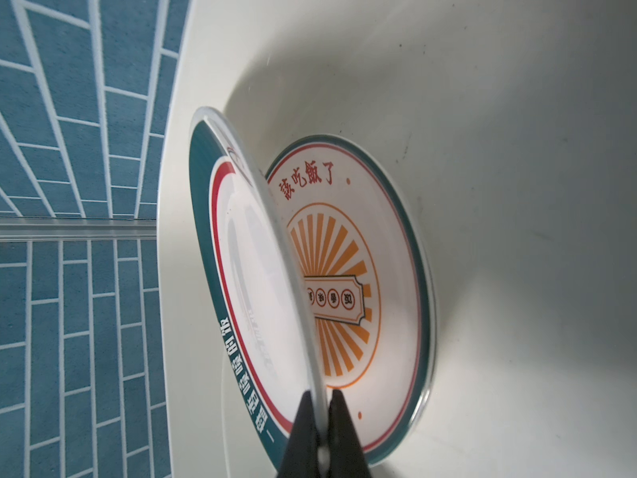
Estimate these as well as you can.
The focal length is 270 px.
> What is the Euclidean distance between pixel [624, 235] and pixel [256, 86] (millimetres)? Just the number.
167
> Between pixel [345, 433] and pixel [382, 449], what's the distance (millimetres)? Just the number.
79
> sunburst plate visible? Write 1 for yes and 0 for no.
1
